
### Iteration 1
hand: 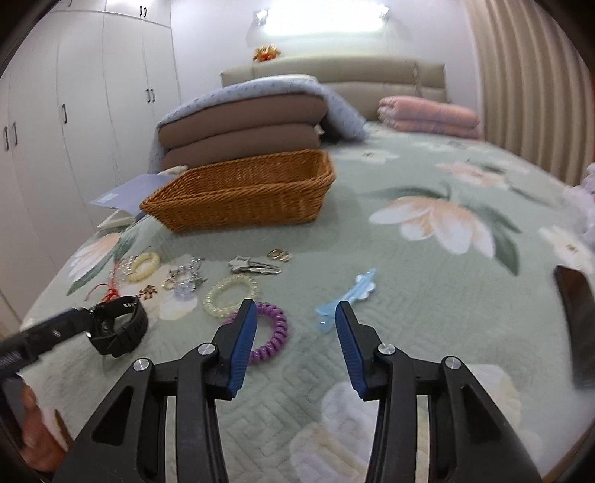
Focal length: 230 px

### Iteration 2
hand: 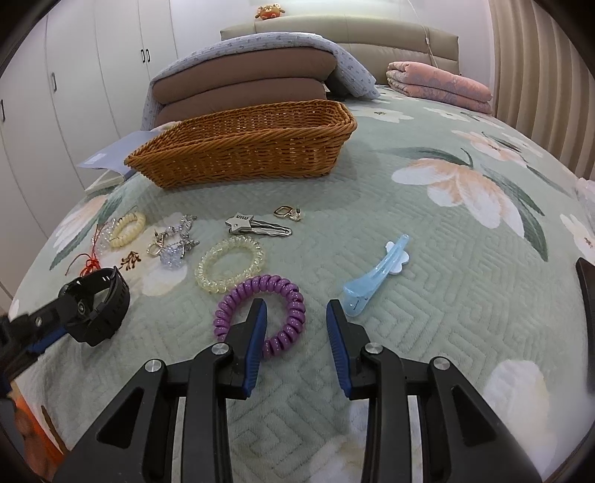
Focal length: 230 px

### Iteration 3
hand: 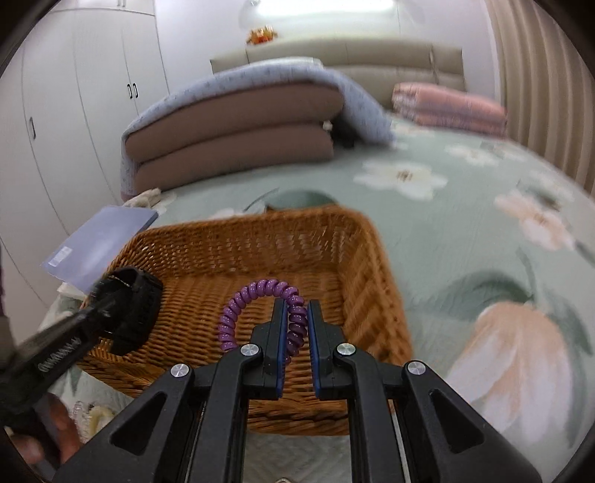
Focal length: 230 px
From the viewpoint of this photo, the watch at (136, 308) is 5 in away.
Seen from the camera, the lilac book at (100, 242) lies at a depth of 13 in.
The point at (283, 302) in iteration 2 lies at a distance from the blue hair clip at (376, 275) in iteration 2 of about 2 in.
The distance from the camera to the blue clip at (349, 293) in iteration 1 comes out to 7 in.
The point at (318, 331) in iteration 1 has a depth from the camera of 6 in.
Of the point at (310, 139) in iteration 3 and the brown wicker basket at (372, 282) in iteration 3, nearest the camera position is the brown wicker basket at (372, 282) in iteration 3.
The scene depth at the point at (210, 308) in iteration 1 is 7 in.
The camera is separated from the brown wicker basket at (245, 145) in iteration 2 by 8 in.
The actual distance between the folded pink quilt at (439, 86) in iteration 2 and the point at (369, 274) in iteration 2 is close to 53 in.
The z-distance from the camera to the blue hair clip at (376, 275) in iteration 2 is 5 in.
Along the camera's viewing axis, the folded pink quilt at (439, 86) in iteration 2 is 32 in out.
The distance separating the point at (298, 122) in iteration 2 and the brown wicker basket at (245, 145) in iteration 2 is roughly 7 in.
